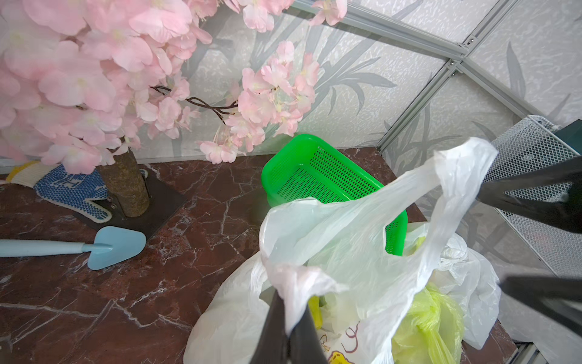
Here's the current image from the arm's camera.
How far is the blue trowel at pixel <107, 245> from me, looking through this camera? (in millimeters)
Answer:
roughly 381 millimeters
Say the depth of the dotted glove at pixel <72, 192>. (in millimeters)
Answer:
roughly 408 millimeters
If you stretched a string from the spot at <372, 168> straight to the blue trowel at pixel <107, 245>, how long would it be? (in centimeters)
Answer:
roughly 80.7 centimeters
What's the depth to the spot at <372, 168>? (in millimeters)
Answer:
roughly 804 millimeters
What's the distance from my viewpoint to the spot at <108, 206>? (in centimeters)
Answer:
roughly 41.7 centimeters
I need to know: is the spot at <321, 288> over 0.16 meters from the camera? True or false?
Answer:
false
